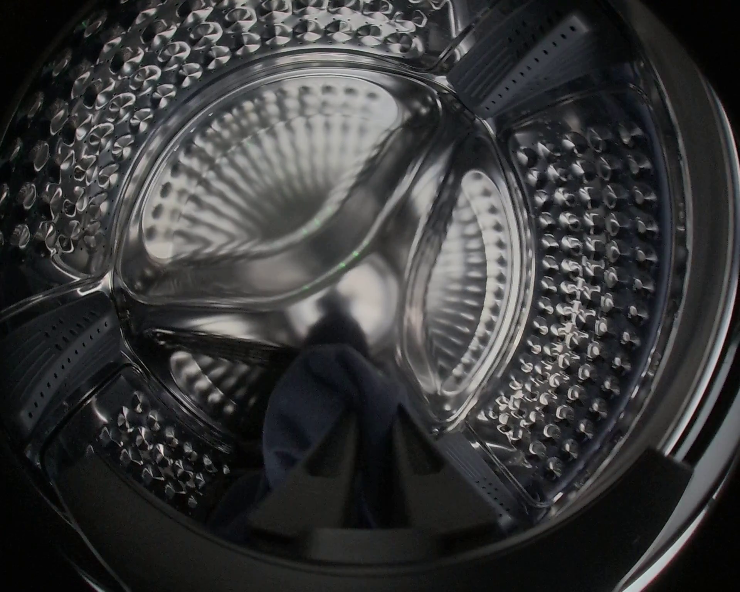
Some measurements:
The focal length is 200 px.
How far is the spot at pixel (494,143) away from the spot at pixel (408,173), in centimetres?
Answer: 13.3
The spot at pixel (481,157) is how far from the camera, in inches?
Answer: 7.1
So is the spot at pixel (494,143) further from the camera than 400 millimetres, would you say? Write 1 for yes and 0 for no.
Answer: 0
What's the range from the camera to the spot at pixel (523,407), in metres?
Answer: 0.207
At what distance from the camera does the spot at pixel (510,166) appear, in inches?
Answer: 7.3
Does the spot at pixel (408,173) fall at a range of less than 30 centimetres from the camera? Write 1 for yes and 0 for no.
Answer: 1
